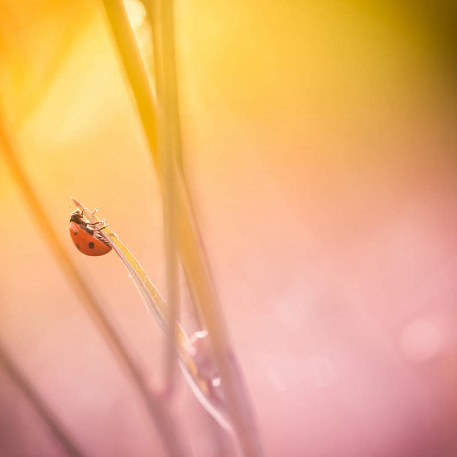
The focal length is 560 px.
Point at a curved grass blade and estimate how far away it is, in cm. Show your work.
Location: (162, 320)
Endpoints: (71, 197), (230, 430)
Apparent size = √((230 − 71)² + (430 − 197)²) = 282 px
Physical size ≈ 3.8 cm
Distance = focal length × physical size ÷ apparent size = 560 × 3.8 ÷ 282 = 7.5 cm
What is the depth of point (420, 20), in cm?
10.2
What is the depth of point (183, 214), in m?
0.072
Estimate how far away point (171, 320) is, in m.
0.069
